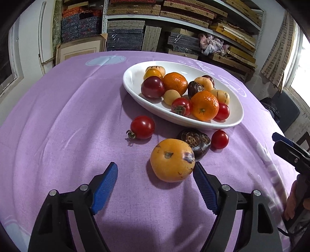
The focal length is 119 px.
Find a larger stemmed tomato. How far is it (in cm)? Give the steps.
Pixel: (142, 126)
Edges: (130, 127), (155, 127)
Size in pixels = 155 − 130 = 25 px
True size ≈ 3.1 cm
Depth = focal length × true size / size in pixels = 119 × 3.1 / 25 = 14.8 cm
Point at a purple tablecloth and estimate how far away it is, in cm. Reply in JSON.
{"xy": [57, 136], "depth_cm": 13.6}
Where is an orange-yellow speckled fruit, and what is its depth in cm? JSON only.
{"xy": [172, 160], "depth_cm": 10.2}
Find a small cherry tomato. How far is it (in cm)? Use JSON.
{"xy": [219, 139], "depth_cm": 15.1}
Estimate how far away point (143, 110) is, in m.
0.196
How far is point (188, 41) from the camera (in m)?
0.989
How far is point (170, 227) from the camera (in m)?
0.090
